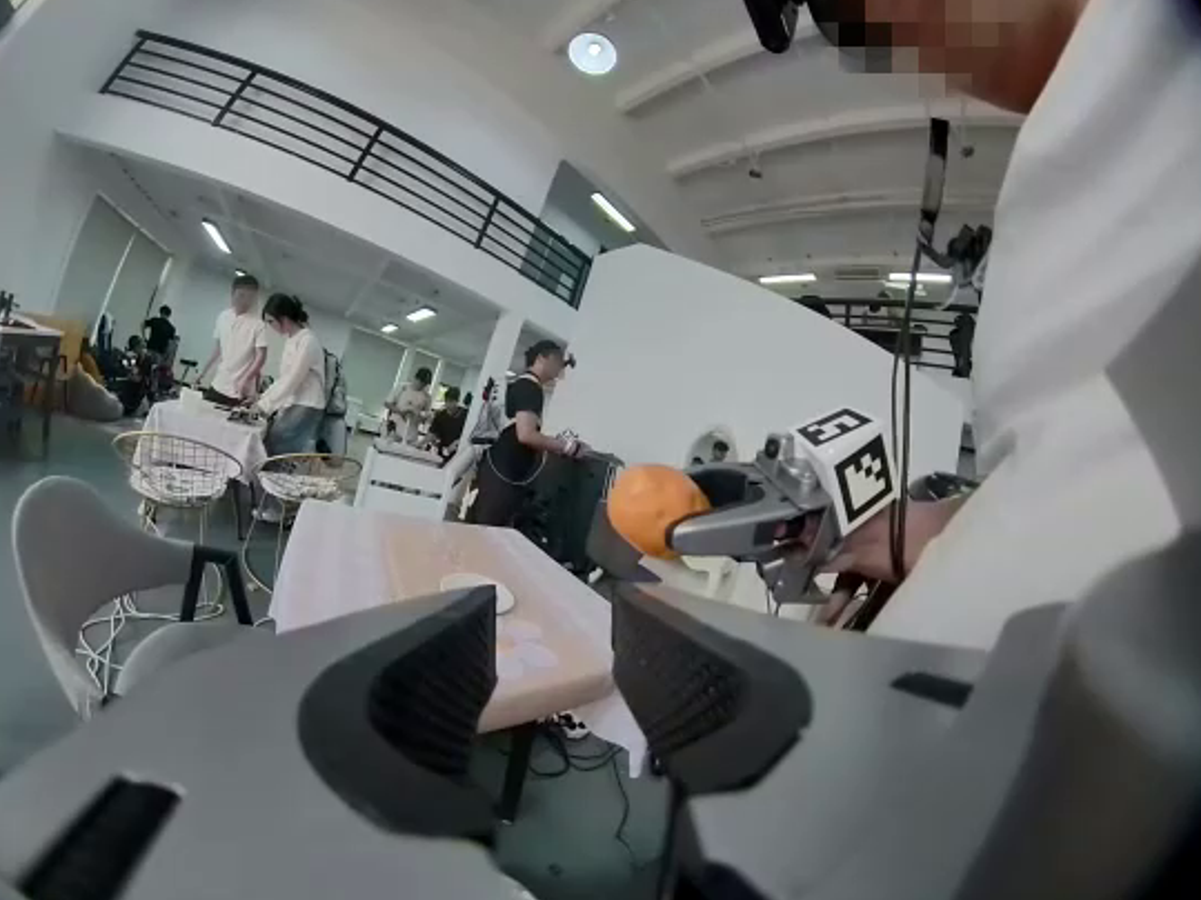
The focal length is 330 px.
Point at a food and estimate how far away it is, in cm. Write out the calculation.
Location: (650, 498)
Opposite edges: (630, 541), (678, 471)
Size in the image = √((678 - 630)² + (541 - 471)²) = 85 px
Real size ≈ 6.4 cm
Distance from the camera = focal length × real size / size in the image = 330 × 6.4 / 85 = 24.8 cm
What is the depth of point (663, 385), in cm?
312.3
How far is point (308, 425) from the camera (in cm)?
180.5
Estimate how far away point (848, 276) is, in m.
5.091
